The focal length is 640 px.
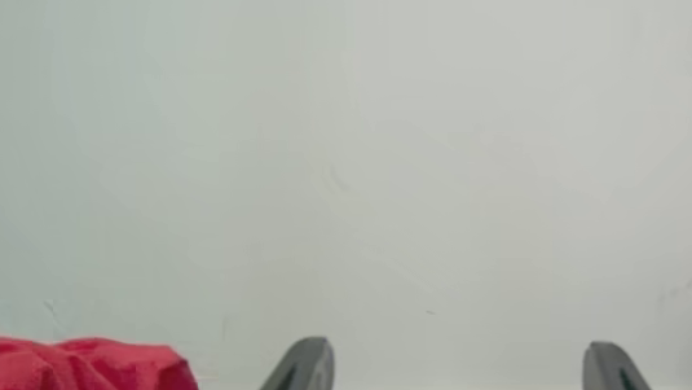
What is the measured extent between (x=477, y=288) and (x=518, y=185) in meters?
0.134

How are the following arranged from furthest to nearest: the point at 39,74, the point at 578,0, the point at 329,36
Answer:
the point at 39,74 > the point at 329,36 > the point at 578,0

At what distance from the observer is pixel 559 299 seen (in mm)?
697

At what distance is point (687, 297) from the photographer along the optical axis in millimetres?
643

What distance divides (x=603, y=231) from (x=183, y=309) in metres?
0.554

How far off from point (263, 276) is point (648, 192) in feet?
1.543

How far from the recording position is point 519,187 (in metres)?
0.670

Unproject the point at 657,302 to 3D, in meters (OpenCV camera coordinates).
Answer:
(0.346, 0.114, 0.657)

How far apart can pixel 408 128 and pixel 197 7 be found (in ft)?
0.810

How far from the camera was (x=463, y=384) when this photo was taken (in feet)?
2.558

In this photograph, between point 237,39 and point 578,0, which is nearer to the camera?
point 578,0

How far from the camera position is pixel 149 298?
894 millimetres

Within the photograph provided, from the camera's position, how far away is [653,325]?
66.7 cm

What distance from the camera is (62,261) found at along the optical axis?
36.17 inches

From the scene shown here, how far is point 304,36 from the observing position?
0.699 metres

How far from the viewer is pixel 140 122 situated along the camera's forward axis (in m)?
0.799

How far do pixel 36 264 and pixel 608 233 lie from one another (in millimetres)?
754

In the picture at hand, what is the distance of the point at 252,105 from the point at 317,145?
0.263ft

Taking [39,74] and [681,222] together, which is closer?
[681,222]

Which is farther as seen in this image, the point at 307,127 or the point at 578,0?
the point at 307,127

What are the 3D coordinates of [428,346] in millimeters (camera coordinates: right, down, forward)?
(99, 188, 777)

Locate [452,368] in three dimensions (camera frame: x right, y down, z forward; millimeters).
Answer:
(130, 218, 777)

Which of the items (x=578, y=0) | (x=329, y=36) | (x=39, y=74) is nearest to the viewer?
(x=578, y=0)
